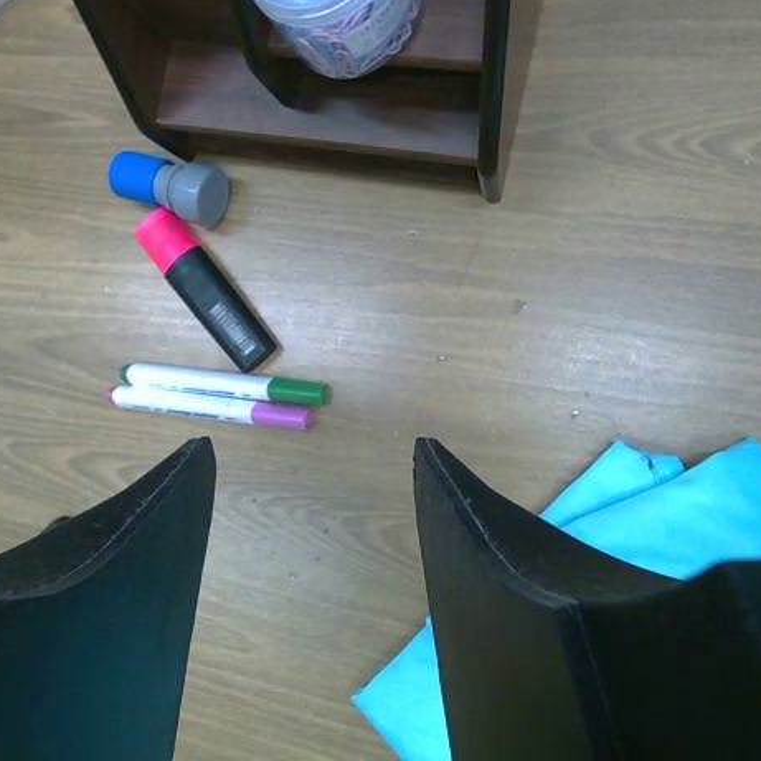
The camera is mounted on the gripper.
How far in front of the end effector tip, along its axis, is the teal cloth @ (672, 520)? Give it in meters. Round it. 0.05 m forward.
For alignment with the teal cloth, is a rightward move of the end effector required? Yes
